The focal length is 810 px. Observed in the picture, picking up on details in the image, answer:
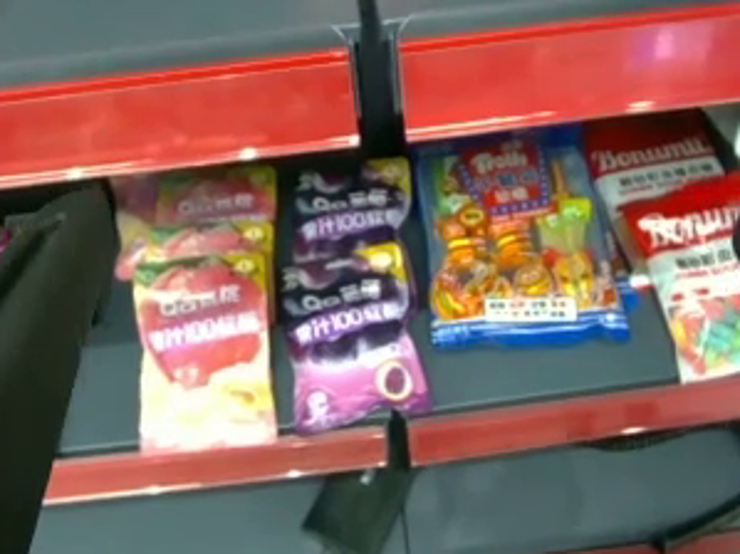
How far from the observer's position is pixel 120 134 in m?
0.318

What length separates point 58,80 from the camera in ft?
1.017

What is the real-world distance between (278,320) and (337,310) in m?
0.053

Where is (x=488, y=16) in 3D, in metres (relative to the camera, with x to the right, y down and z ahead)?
(0.045, -0.100, 0.309)

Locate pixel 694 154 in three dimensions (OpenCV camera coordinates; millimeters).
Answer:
(299, -113, 750)

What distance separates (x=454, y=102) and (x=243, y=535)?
78.2 cm

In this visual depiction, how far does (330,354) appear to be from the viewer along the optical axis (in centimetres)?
67.7

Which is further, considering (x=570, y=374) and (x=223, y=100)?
(x=570, y=374)

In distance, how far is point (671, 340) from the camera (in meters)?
0.682

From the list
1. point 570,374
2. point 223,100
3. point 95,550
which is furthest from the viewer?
point 95,550

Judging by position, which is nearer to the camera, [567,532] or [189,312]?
[189,312]

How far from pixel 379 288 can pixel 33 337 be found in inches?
23.90

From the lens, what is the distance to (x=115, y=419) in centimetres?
67.9

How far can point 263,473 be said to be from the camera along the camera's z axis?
67.7 cm

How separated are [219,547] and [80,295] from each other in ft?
3.032

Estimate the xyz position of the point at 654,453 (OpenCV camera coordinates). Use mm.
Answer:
(358, 223, 1032)

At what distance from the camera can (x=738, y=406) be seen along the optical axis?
2.254ft

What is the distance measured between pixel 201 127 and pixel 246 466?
414 millimetres

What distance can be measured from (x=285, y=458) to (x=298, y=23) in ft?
1.437

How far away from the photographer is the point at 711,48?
0.312 meters

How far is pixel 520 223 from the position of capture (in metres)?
0.710

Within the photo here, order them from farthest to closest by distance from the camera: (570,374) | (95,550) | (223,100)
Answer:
(95,550), (570,374), (223,100)
